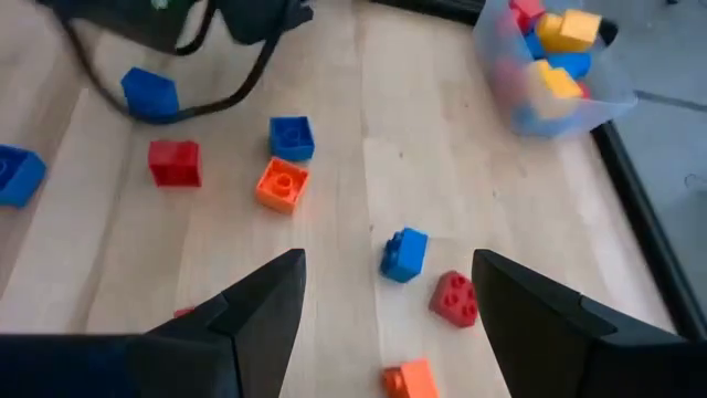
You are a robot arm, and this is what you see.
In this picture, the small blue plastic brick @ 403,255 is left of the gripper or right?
Right
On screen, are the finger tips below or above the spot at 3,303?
Above
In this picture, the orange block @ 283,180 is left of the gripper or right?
Left
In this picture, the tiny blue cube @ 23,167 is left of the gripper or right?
Left
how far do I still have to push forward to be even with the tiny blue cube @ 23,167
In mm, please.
123 mm
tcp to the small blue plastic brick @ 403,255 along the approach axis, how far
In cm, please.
13.4 cm
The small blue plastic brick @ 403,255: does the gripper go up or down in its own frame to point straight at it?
Down
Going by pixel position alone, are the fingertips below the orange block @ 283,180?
Yes
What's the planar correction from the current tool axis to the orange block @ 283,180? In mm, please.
Left 66 mm, down 27 mm
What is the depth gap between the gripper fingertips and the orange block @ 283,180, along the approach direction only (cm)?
16.8 cm
